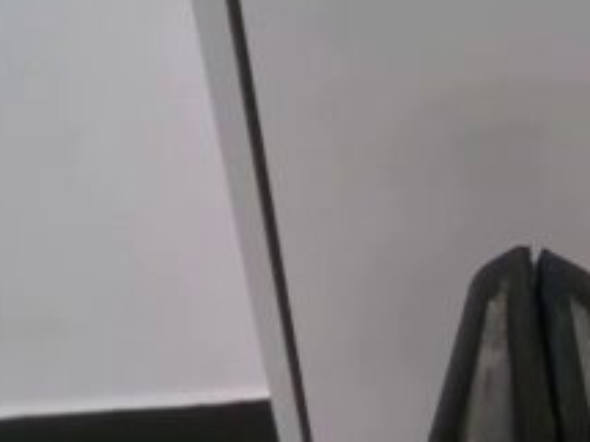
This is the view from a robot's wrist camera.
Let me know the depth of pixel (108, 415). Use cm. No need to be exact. Around 65 centimeters
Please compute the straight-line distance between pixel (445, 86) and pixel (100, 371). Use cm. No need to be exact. Around 46 centimeters
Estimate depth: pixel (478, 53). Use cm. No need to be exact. Around 23 centimeters
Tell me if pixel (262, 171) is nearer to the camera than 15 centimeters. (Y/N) N
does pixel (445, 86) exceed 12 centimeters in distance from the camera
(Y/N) Y
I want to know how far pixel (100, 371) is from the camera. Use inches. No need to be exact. Around 25 inches
